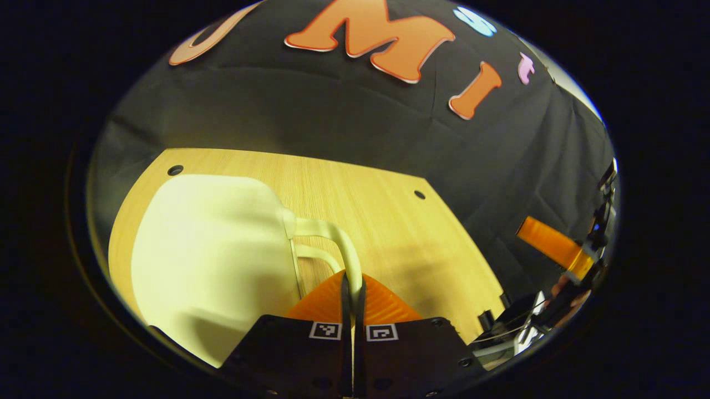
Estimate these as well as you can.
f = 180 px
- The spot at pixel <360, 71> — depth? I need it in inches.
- 13.6 inches
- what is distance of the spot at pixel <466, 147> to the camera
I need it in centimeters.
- 72.0 centimeters
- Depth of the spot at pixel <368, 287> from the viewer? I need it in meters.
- 0.118 meters
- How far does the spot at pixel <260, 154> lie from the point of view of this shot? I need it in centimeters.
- 49.3 centimeters
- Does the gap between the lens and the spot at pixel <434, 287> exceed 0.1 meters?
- yes
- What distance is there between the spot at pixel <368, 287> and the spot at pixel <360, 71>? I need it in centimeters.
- 51.8 centimeters
